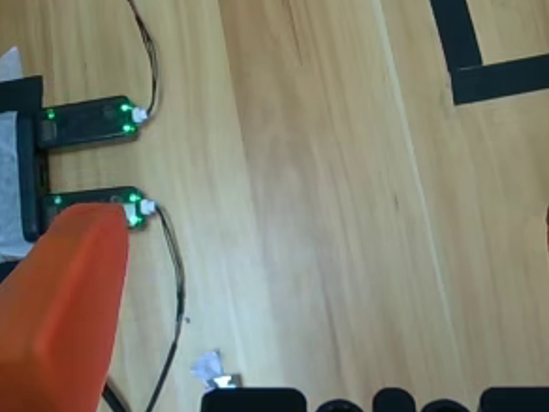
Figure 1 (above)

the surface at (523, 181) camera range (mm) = 391
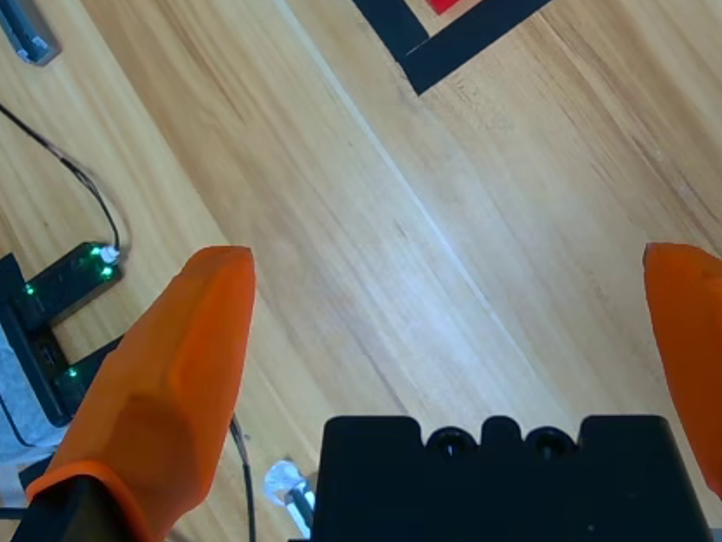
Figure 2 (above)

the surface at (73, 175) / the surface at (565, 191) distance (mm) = 255
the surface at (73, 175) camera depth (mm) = 371
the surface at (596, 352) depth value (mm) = 296
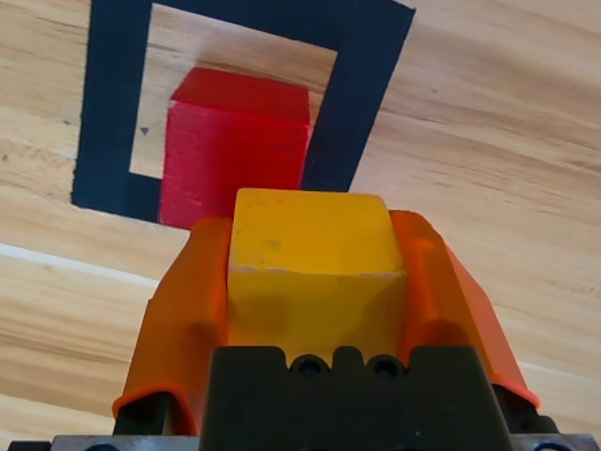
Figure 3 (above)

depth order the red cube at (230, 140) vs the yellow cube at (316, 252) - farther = red cube
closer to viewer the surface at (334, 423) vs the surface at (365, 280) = surface at (334, 423)
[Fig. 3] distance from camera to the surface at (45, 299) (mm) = 227
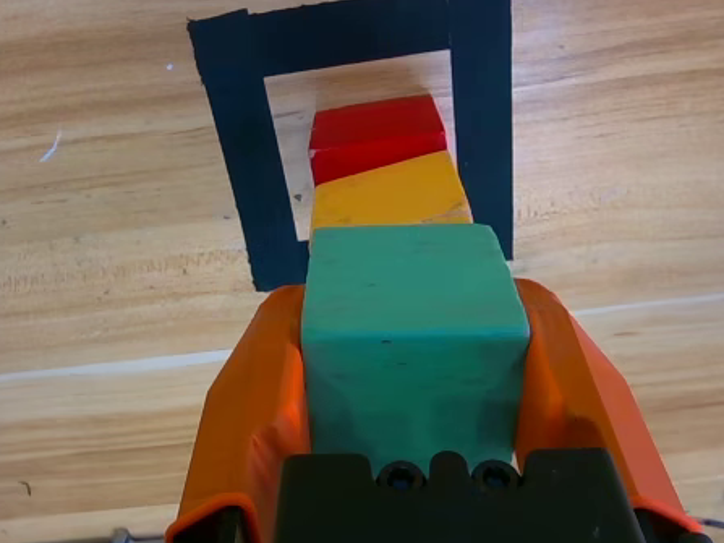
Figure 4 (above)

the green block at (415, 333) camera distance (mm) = 113
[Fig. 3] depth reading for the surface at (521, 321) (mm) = 232
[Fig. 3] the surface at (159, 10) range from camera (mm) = 166
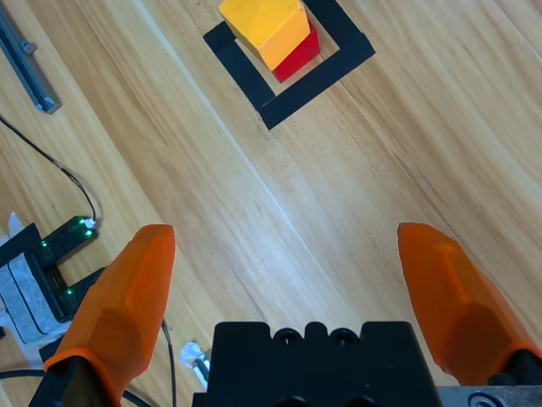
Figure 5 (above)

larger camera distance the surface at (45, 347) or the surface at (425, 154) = surface at (45, 347)
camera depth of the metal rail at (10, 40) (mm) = 358
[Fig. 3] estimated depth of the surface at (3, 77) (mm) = 177
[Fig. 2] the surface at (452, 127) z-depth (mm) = 311
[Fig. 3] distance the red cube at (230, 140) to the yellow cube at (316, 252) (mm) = 45
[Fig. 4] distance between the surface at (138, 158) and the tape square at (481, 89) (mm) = 122
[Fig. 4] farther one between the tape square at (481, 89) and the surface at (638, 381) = surface at (638, 381)
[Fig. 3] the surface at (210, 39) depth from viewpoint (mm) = 171
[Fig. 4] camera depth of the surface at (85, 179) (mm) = 229
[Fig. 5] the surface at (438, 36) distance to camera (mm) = 295
